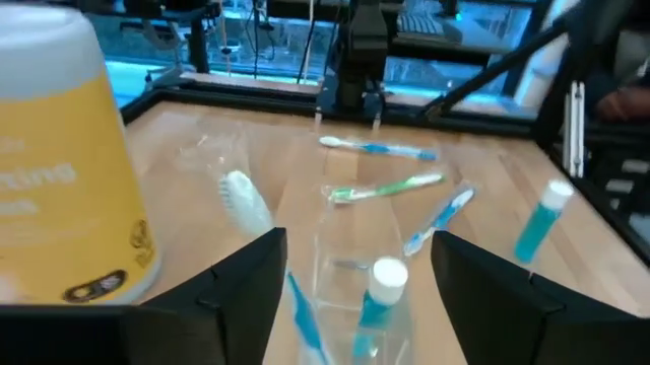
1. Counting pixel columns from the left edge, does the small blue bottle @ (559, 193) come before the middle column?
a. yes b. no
b
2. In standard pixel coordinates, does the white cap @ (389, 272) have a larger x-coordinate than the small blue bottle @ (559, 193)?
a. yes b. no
b
